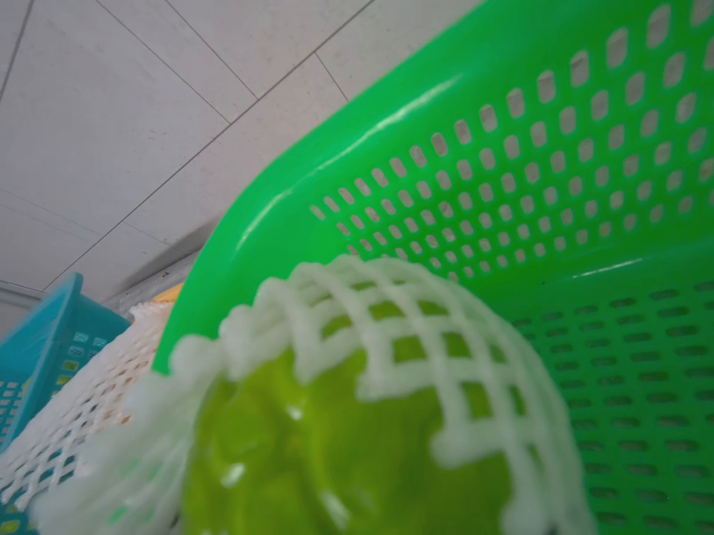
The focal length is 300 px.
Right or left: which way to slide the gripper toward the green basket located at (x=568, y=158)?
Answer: right
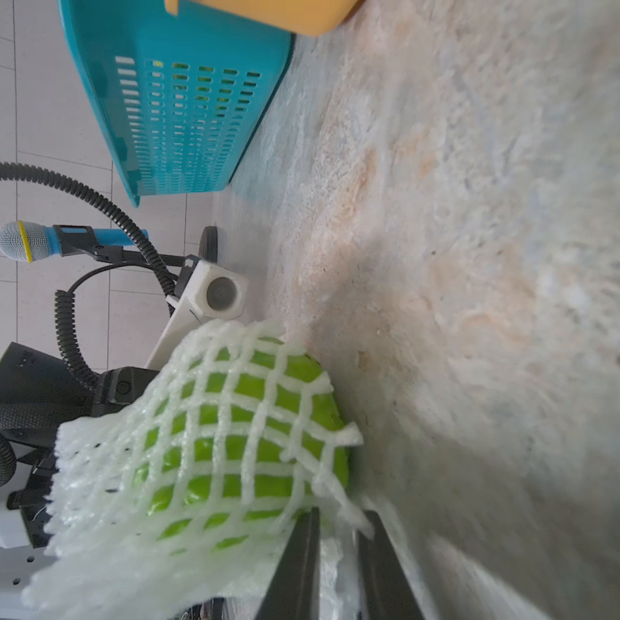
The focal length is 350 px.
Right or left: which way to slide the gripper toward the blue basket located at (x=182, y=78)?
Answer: left
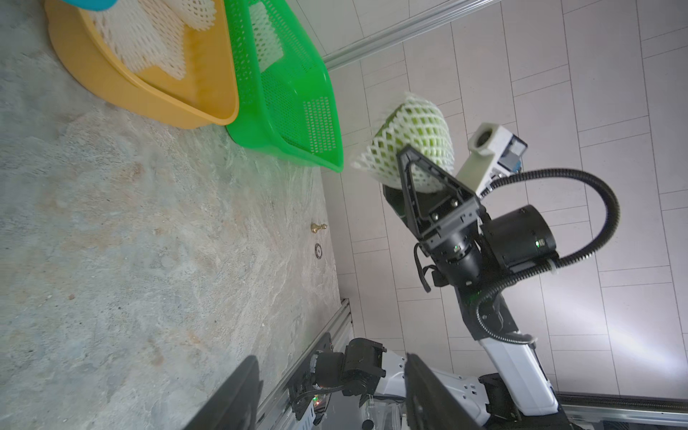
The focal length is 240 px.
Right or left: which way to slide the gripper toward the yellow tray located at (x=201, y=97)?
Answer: left
